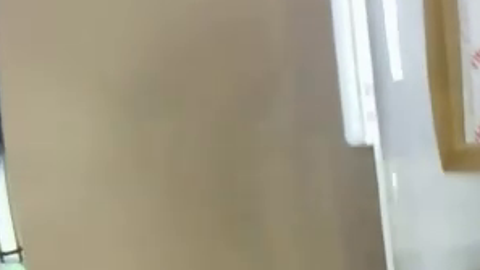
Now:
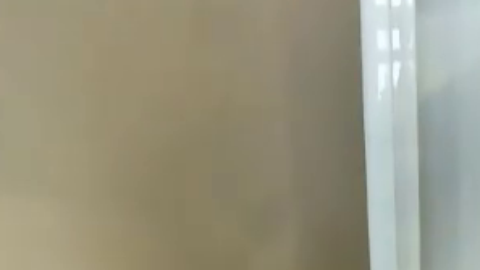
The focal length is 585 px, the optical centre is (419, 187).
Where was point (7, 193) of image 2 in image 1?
[72, 93]
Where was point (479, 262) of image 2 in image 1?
[418, 94]
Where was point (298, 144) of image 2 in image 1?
[288, 25]
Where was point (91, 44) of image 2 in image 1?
out of view
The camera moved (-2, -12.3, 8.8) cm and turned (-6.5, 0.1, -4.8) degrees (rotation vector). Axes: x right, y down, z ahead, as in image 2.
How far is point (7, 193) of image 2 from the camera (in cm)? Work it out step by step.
Match in image 1: (72, 93)
Lens distortion: too large to triangulate
Depth by eye: about 24.0 cm
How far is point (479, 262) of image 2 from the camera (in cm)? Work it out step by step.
Match in image 1: (418, 94)
Lens distortion: small
Without the rotation = (418, 94) rotated by (6.5, -0.1, 4.8) degrees = (428, 25)
Shift in y = 25 - 262 = -237 px
Pixels from centre = 25 - 187 = -162 px
Depth = (focal length * move down - pixels from centre * move ahead) / shift = (585 * (-12.3) - (-162) * 8.8) / (-237) = (-7195.5 - (-1425.6)) / (-237) = -5769.9 / (-237) = 24.3 cm
